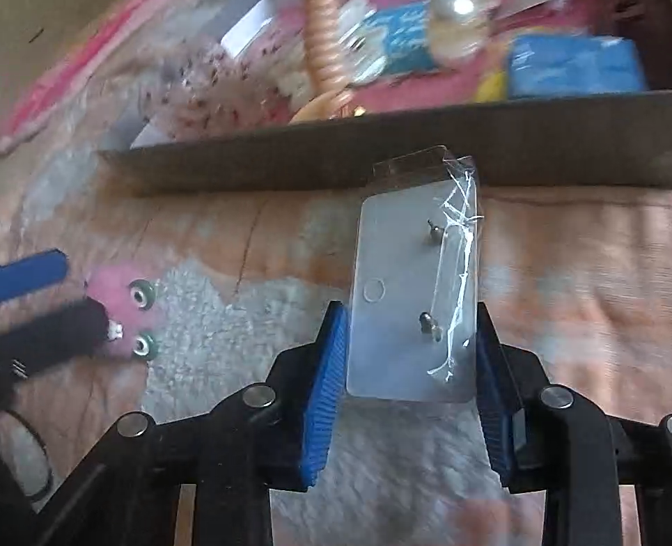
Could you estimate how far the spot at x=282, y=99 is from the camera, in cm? 20.3 cm
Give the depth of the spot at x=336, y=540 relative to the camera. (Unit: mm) 111 mm
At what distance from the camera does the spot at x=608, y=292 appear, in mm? 107 mm
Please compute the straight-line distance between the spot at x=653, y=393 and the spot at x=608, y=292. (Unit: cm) 3.4 cm
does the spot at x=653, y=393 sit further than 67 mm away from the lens yes
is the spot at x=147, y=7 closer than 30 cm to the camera no
